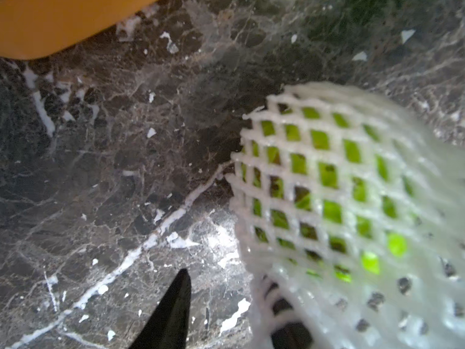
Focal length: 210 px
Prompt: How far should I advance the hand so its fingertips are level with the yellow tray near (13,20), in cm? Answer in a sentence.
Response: The forward distance from the fingertips along the gripper's axis to the yellow tray near (13,20) is 2.8 cm.

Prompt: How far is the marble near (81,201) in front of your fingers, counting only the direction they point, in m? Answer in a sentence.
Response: The approach depth from the fingertips to the marble near (81,201) is about 0.049 m.

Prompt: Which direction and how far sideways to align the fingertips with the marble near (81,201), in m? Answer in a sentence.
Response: Centering the tool tip on the marble near (81,201) calls for a sideways translation of 0.095 m to the left.

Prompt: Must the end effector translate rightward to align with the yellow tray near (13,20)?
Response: No.

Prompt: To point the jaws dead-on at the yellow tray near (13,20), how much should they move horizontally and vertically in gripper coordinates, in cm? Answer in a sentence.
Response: The sideways and vertical offset from the gripper's axis to the yellow tray near (13,20) is 7.8 cm to the left and 9.7 cm up.

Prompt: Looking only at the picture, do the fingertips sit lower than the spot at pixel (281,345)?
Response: No.

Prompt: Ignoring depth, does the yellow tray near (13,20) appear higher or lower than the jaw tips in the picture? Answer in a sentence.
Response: In the picture, the yellow tray near (13,20) appears higher than the jaw tips.

